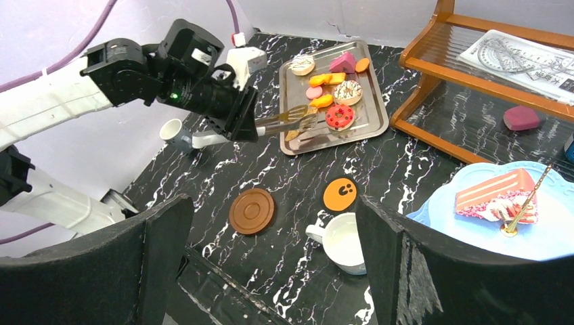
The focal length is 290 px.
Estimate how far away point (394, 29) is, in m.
0.757
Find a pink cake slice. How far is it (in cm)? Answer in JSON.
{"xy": [494, 193], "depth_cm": 29.3}
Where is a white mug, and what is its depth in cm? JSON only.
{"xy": [342, 241], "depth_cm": 48.0}
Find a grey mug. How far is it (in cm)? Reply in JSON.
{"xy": [177, 133], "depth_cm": 76.9}
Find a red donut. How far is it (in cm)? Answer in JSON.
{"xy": [338, 117], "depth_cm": 68.6}
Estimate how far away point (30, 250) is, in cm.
76.7
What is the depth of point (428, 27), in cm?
52.6
